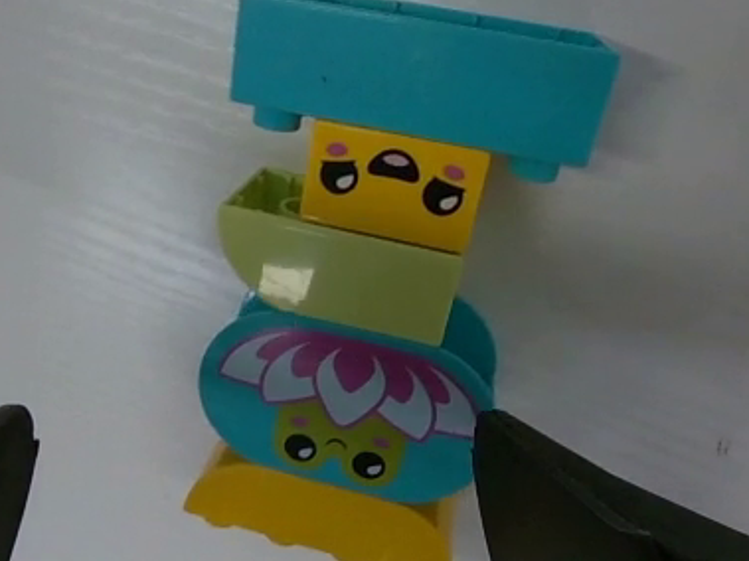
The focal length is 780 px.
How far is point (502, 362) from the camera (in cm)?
18.2
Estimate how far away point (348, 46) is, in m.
0.132
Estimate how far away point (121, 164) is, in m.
0.185
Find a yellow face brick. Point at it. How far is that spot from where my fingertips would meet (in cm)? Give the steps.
Where the fingertips would meet: pixel (249, 426), depth: about 14.9 cm
Yellow face brick: pixel (388, 184), depth: about 14.0 cm
Ahead = object depth - fingertip depth = 14.0 - 14.9 = -0.9 cm
Right of the fingertips: about 2.5 cm
Down from the fingertips: about -4.5 cm
Straight-line distance = sqrt(ahead^2 + right^2 + down^2) = sqrt((-0.9)^2 + 2.5^2 + (-4.5)^2) = 5.2 cm
